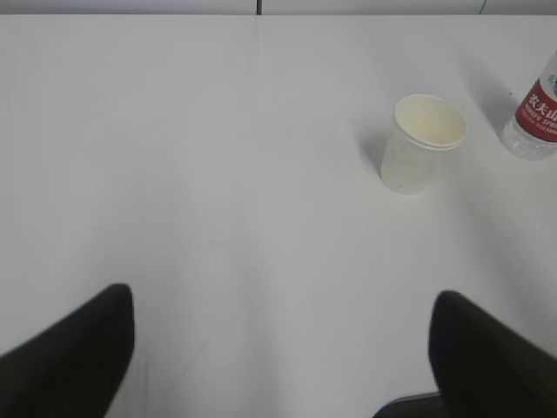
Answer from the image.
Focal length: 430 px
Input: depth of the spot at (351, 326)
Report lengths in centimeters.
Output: 36 centimeters
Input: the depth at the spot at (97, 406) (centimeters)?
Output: 10 centimeters
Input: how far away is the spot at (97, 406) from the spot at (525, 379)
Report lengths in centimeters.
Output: 9 centimeters
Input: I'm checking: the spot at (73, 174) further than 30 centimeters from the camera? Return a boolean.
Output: true
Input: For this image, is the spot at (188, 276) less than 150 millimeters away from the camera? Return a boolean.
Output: false
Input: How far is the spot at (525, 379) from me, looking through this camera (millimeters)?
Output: 79 millimeters
